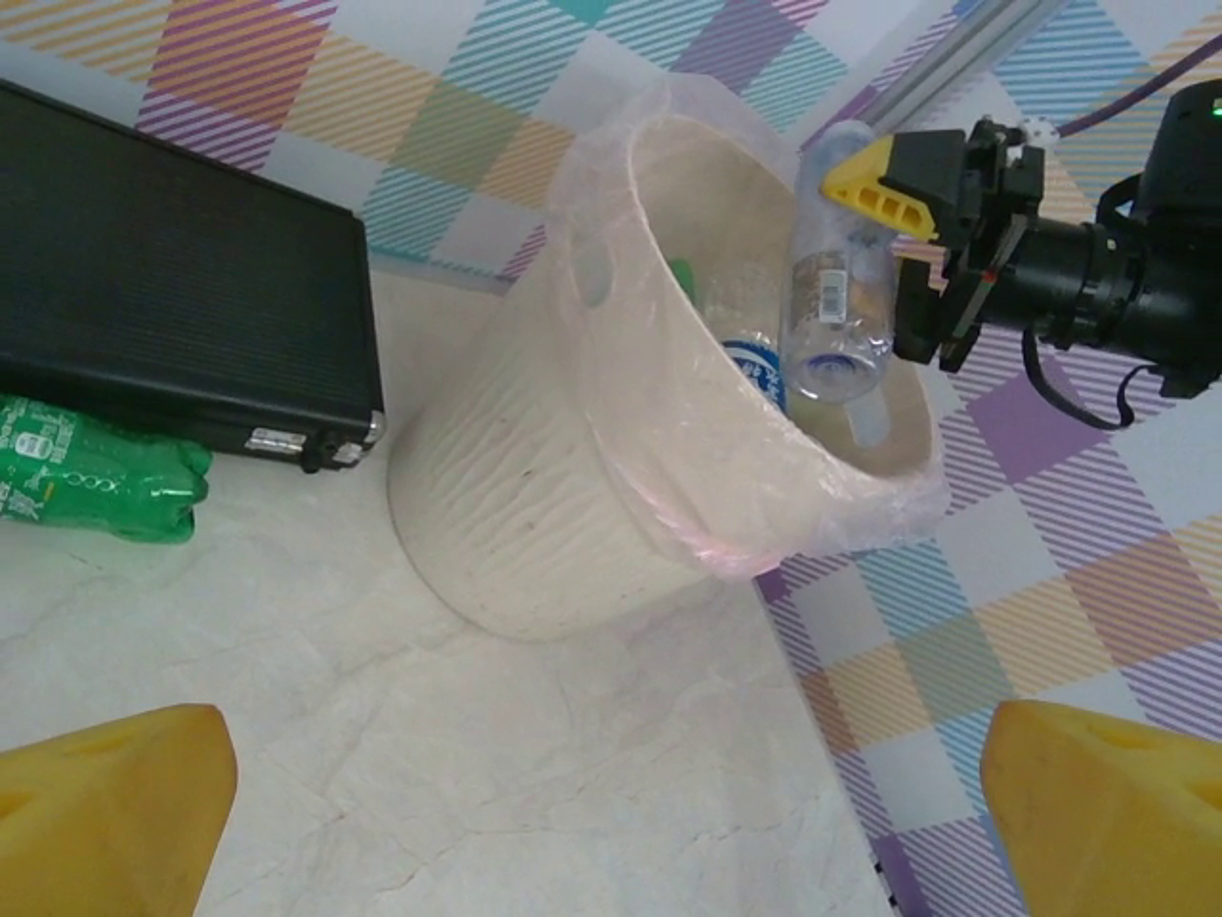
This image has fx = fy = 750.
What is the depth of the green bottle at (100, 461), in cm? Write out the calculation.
Actual size ≈ 5.3 cm
Opposite edges: (90, 527), (107, 425)
Size in the image = √((107 − 90)² + (527 − 425)²) = 103 px
Distance = focal length × actual size / size in the image = 750 × 5.3 / 103 = 38.6 cm
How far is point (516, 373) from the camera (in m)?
0.425
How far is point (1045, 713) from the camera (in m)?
0.084
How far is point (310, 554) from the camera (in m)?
0.485
